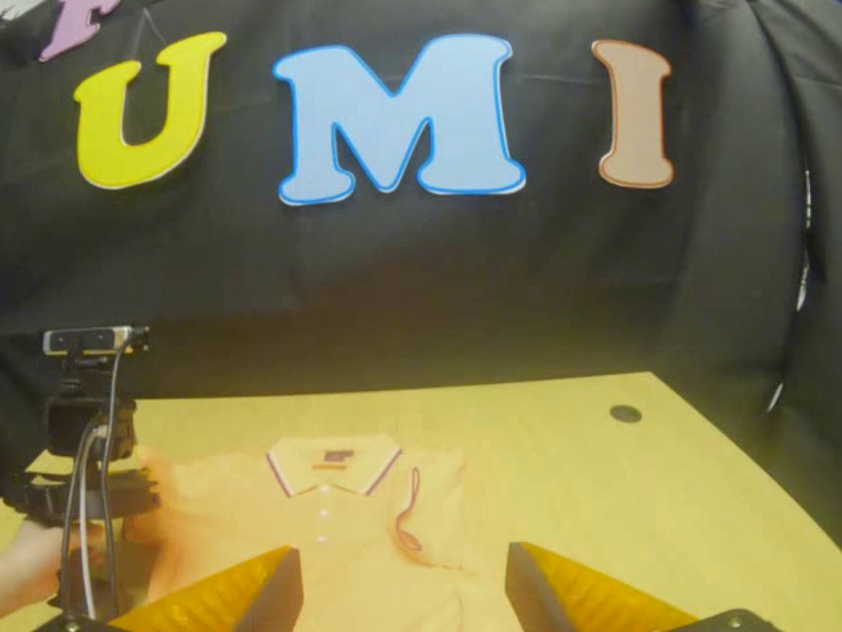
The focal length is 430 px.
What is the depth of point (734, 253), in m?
0.56
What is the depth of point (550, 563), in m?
0.12
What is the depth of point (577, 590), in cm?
10.5
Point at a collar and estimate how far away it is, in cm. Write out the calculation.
Position in the image: (343, 462)
Edges: (272, 468), (393, 464)
Span in the image = √((393 - 272)² + (468 - 464)²) = 121 px
Real span ≈ 15.6 cm
Depth = focal length × real span / span in the image = 430 × 15.6 / 121 = 55.4 cm
